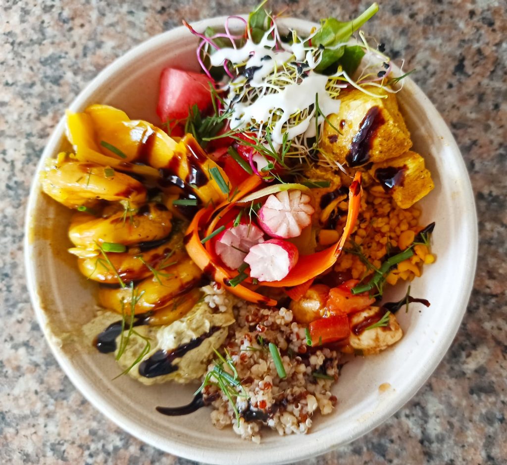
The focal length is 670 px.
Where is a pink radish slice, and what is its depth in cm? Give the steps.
Location: (286, 214)
Opposite edges: (260, 227), (310, 199)
Size in the image = √((310 − 260)² + (227 − 199)²) = 57 px
Actual size ≈ 2.3 cm
Distance from the camera = focal length × actual size / size in the image = 670 × 2.3 / 57 = 27.0 cm
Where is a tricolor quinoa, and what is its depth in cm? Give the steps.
Location: (264, 376)
Opposite edges: (215, 286), (294, 432)
Size in the image = √((294 − 215)² + (432 − 286)²) = 166 px
Actual size ≈ 6.7 cm
Distance from the camera = focal length × actual size / size in the image = 670 × 6.7 / 166 = 27.0 cm
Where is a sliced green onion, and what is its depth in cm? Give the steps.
Location: (382, 271)
Opposite edges: (354, 294), (411, 248)
Size in the image = √((411 − 354)² + (294 − 248)²) = 73 px
Actual size ≈ 3.1 cm
Distance from the camera = focal length × actual size / size in the image = 670 × 3.1 / 73 = 28.5 cm
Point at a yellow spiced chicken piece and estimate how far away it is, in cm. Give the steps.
Location: (365, 129)
Opposite edges: (322, 141), (404, 121)
Size in the image = √((404 − 322)² + (141 − 121)²) = 84 px
Actual size ≈ 3.3 cm
Distance from the camera = focal length × actual size / size in the image = 670 × 3.3 / 84 = 26.3 cm
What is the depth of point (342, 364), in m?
0.287
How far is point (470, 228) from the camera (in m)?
0.264
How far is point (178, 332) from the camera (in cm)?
26.9
